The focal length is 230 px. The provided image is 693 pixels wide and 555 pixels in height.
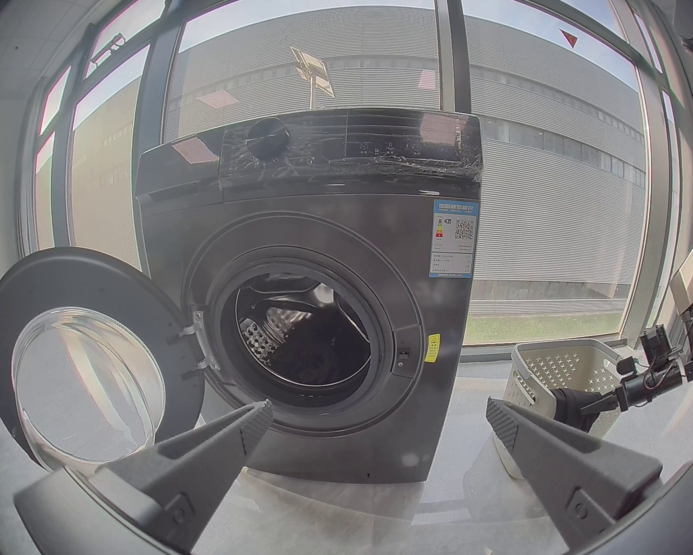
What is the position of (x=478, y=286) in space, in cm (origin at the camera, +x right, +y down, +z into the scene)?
(60.6, 3.6, 94.3)

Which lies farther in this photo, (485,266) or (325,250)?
(485,266)

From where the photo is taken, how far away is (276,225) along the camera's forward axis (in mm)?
327

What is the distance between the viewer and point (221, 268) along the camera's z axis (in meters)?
0.362

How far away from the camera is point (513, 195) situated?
0.802 meters

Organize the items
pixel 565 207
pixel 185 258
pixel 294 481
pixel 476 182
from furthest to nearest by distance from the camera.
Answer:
pixel 565 207 > pixel 294 481 > pixel 185 258 > pixel 476 182

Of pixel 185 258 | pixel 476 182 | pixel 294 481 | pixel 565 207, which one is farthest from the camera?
pixel 565 207

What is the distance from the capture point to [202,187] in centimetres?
31.5

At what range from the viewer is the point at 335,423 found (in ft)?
1.392

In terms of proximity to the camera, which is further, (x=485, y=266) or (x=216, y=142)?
(x=485, y=266)

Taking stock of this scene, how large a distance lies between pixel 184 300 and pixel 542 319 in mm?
1461

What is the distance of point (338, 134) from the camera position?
10.89 inches

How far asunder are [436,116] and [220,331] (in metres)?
0.497

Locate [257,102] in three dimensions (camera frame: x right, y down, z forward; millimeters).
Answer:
(-421, -794, 866)

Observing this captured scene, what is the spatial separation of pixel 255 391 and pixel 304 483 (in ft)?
1.170

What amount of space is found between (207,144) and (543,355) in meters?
0.958

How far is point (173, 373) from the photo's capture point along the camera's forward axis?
346 mm

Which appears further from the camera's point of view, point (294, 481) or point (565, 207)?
point (565, 207)

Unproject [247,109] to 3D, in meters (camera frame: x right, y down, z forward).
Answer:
(-0.469, -0.767, 0.879)

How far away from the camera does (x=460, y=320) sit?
0.326 m

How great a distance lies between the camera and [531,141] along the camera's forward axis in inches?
28.28

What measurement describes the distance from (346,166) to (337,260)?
13.2 cm

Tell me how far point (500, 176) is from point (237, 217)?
99.6cm
